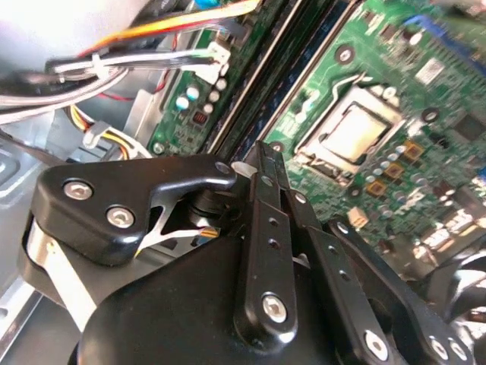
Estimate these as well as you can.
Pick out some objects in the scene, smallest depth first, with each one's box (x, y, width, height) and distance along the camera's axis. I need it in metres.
1. multicolored power cable: [79, 0, 181, 57]; 0.129 m
2. white cable connector: [195, 42, 36, 42]; 0.166 m
3. green computer motherboard: [150, 0, 336, 251]; 0.203 m

